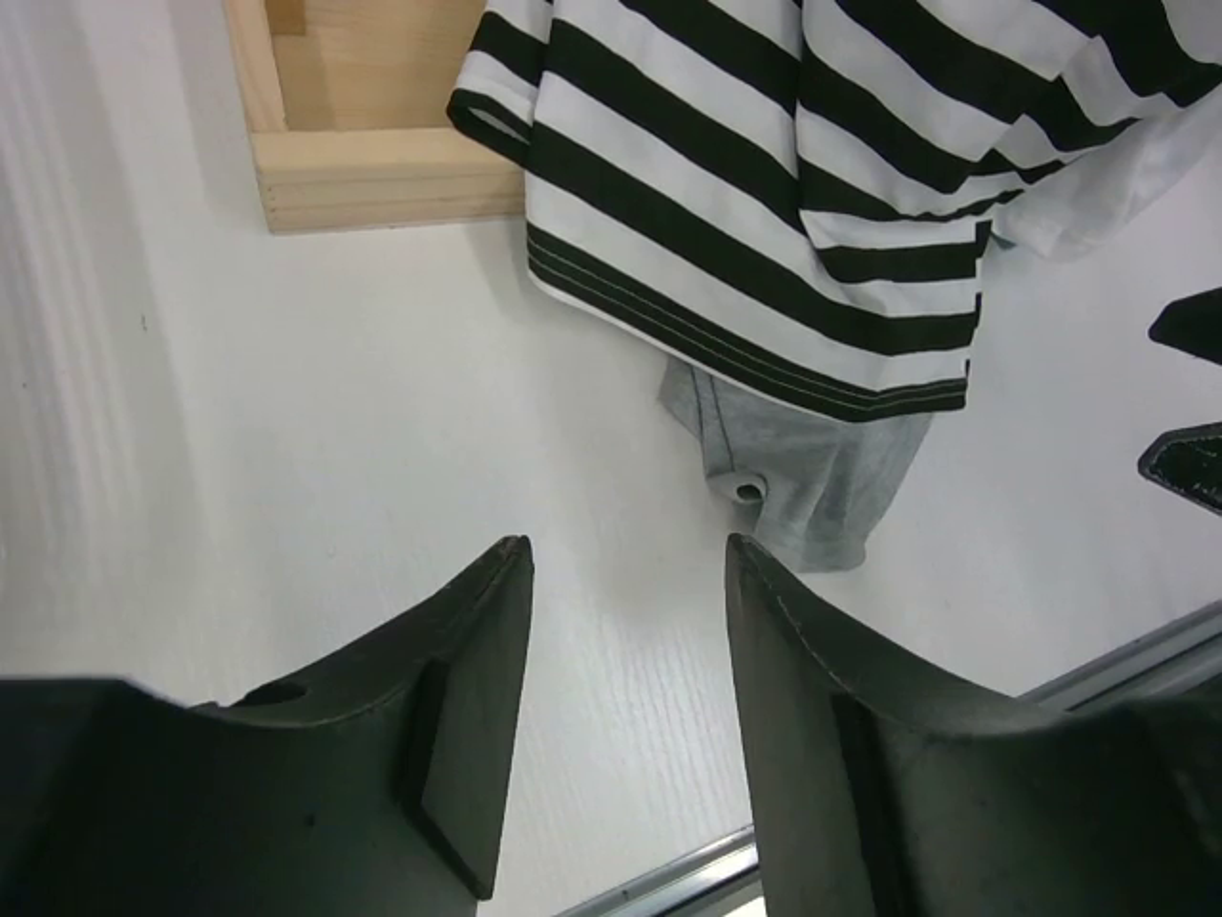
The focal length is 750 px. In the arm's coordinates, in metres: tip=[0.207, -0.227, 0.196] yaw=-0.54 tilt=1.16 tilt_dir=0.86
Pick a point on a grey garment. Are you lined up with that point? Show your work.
Grey garment: at (816, 478)
Where the gripper would land if lowered vertically: (478, 608)
Gap right in the image ~ 0.153 m
Gap up in the image ~ 0.062 m
Image right, in the arm's axes = (cos(yaw), sin(yaw)) = (cos(-0.54), sin(-0.54)) = (0.858, -0.514)
Image up, in the arm's axes = (-sin(yaw), cos(yaw)) = (0.514, 0.858)
Move = gap right * image right + gap up * image up = 0.153 * (0.858, -0.514) + 0.062 * (0.514, 0.858) = (0.163, -0.025) m
Target = tip + move = (0.207, -0.227) + (0.163, -0.025) = (0.370, -0.252) m
Distance to move = sqrt(0.163**2 + (-0.025)**2) = 0.165 m
Lined up (within 0.02 m)? 0.165 >= 0.02, so no
